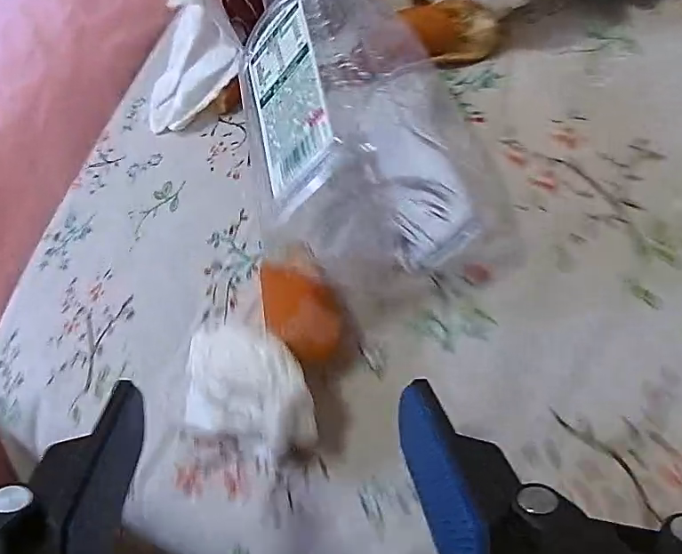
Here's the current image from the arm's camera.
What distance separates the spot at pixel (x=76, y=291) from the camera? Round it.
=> about 25 centimeters
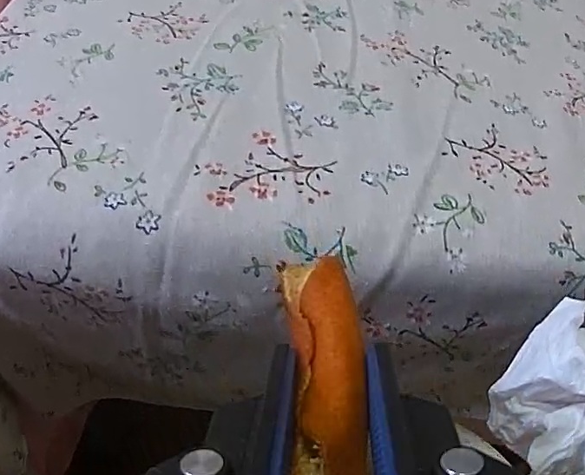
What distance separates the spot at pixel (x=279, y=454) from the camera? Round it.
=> about 8 centimeters
